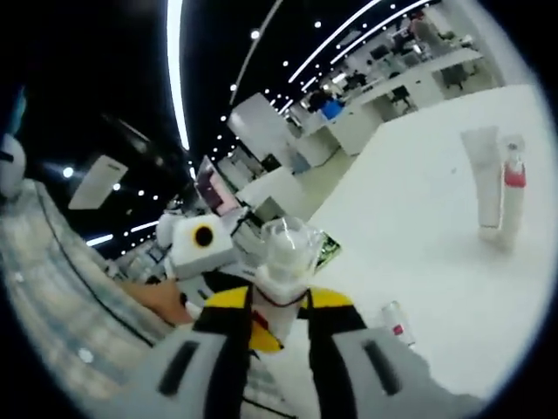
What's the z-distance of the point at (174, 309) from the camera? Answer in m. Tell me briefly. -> Looks like 0.19 m.
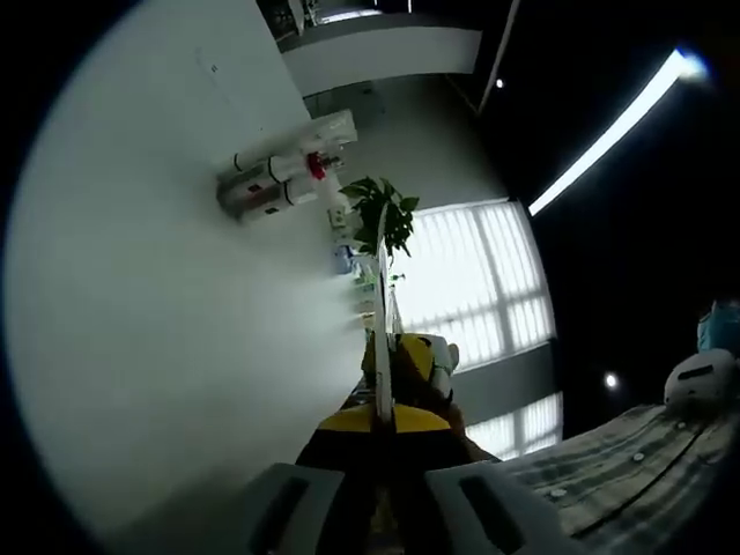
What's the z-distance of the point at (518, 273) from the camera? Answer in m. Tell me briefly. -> Looks like 2.38 m.
